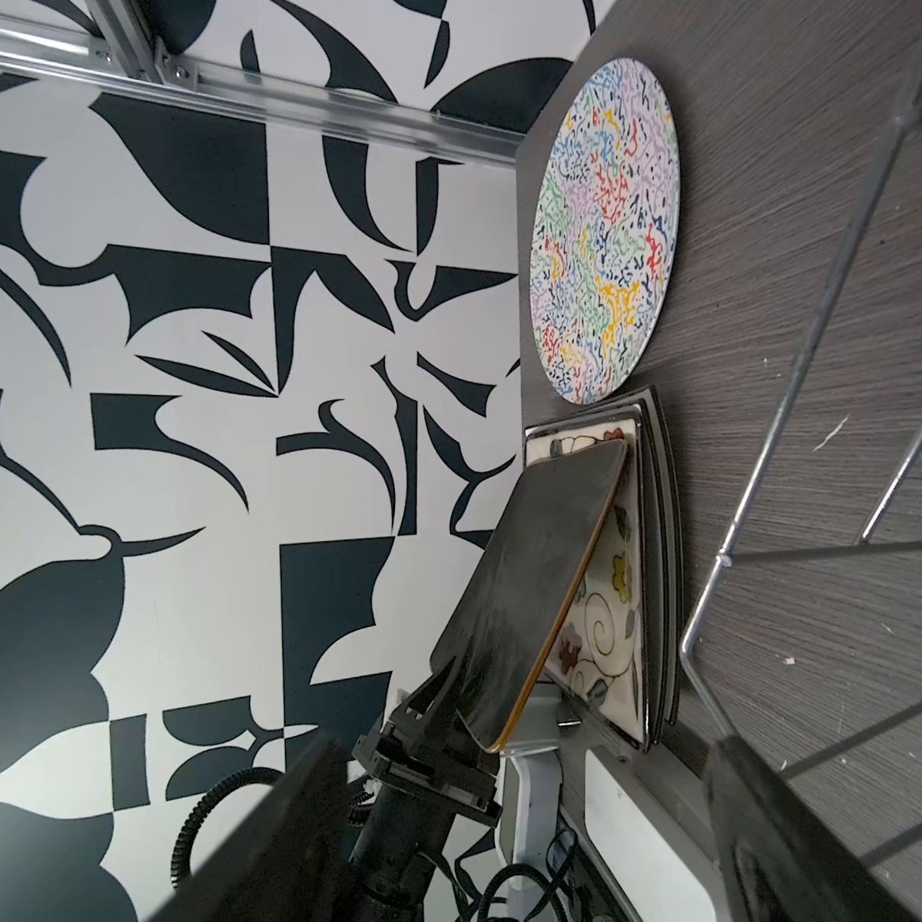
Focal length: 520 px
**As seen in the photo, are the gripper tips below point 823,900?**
No.

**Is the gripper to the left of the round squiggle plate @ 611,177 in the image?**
Yes.

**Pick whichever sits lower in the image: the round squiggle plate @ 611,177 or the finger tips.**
The finger tips.

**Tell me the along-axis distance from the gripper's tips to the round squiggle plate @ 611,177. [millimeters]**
412 mm.

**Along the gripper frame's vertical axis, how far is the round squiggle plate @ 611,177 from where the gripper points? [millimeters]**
Up by 96 mm.

